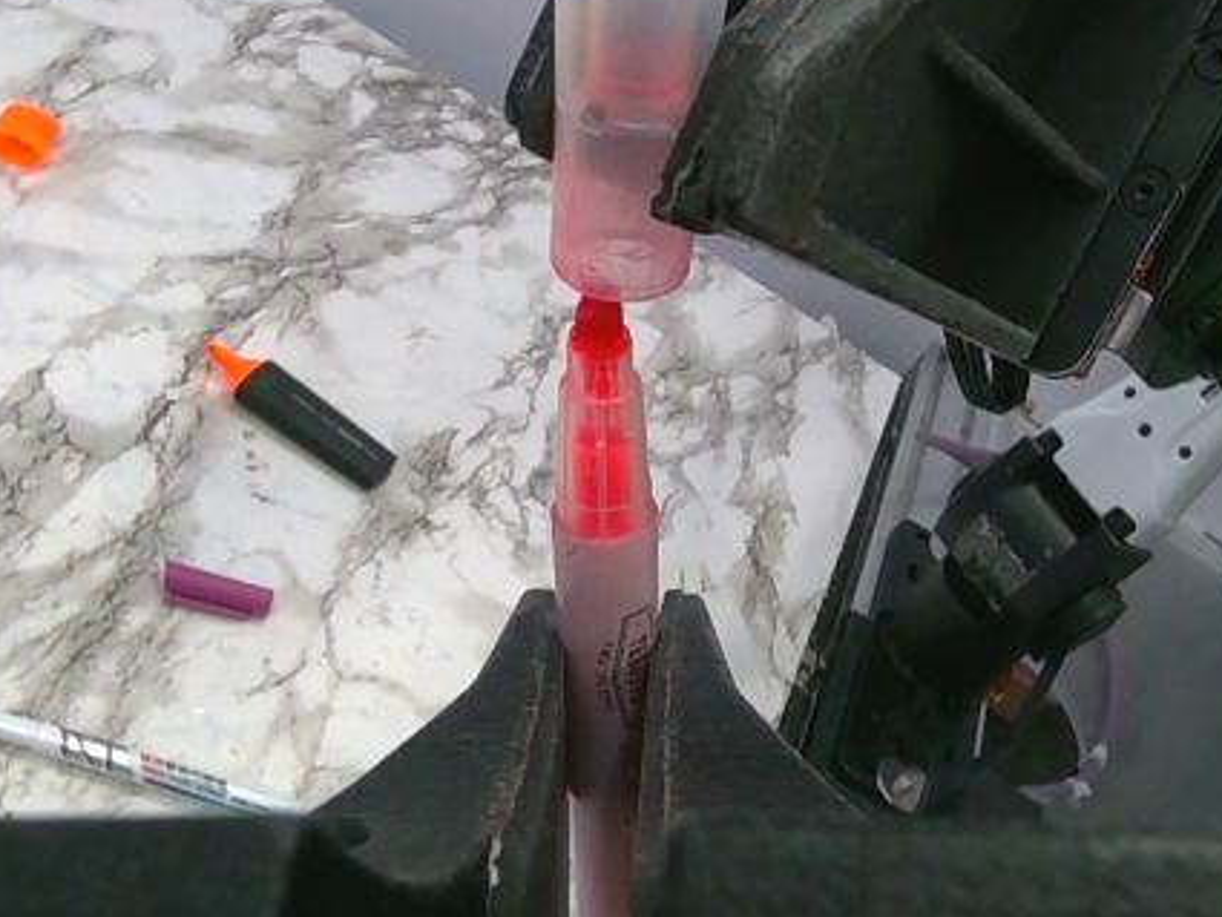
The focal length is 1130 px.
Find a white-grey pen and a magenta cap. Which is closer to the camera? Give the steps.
White-grey pen: pixel (41, 737), depth ≈ 36.8 cm
Magenta cap: pixel (188, 584), depth ≈ 42.9 cm
Compare the depths: 36.8 < 42.9
Closer to the camera: white-grey pen
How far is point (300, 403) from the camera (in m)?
0.51
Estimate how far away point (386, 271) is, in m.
0.62
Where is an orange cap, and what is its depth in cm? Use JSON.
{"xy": [21, 139], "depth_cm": 54.1}
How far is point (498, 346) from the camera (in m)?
0.62
